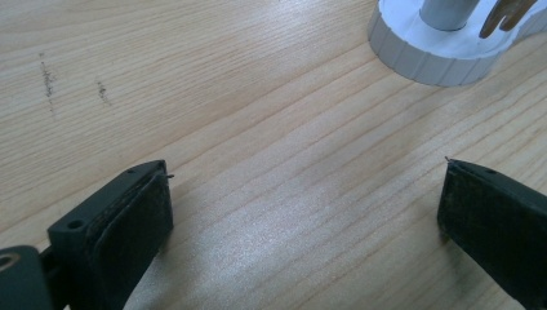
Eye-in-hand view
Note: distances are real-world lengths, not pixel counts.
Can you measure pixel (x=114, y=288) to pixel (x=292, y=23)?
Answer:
I'd say 13 centimeters.
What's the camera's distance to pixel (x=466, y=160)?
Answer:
I'd say 11 centimeters.
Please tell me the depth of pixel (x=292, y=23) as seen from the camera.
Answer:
The depth is 14 centimeters.
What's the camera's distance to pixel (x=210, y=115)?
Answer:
Its depth is about 12 centimeters.
